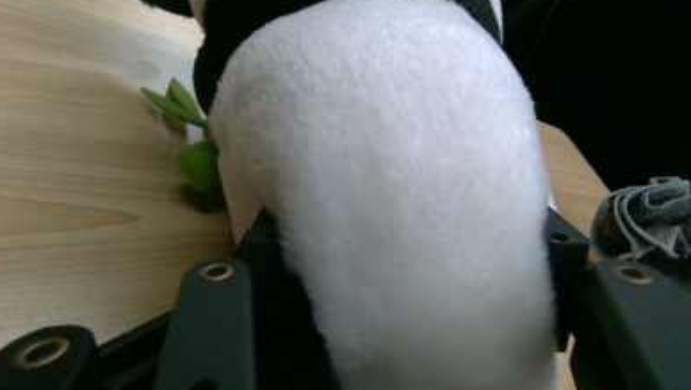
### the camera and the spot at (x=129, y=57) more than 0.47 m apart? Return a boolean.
False

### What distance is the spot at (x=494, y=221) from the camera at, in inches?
The camera is 2.9 in from the spot at (x=494, y=221).

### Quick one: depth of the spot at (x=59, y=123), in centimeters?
It's roughly 15.1 cm from the lens.

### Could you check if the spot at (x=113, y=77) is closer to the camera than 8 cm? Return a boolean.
False

